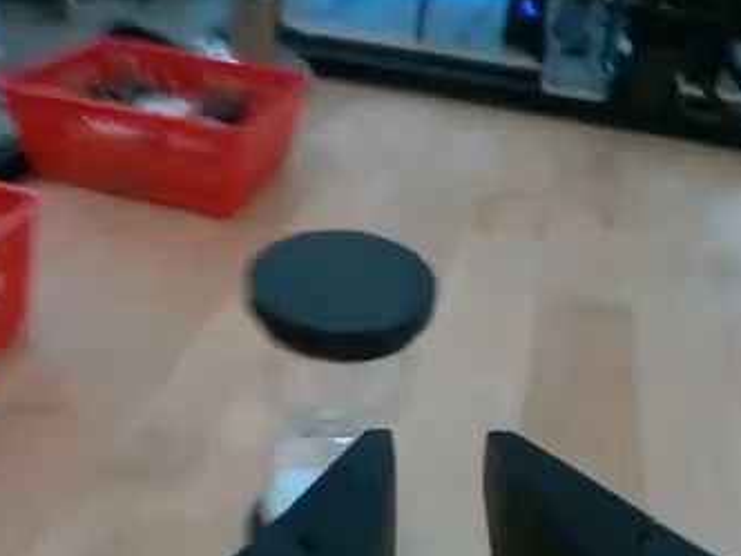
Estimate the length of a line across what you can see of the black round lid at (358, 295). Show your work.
Actual size ≈ 4.2 cm
Edges: (251, 295), (434, 295)
Size in the image = 434 − 251 = 183 px
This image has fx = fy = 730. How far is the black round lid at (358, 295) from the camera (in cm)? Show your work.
Depth = focal length × actual size / size in the image = 730 × 4.2 / 183 = 16.8 cm
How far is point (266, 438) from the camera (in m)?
0.26
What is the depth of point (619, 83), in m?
0.59
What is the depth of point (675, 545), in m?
0.07
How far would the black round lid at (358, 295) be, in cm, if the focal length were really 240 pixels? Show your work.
Depth = focal length × actual size / size in the image = 240 × 4.2 / 183 = 5.5 cm
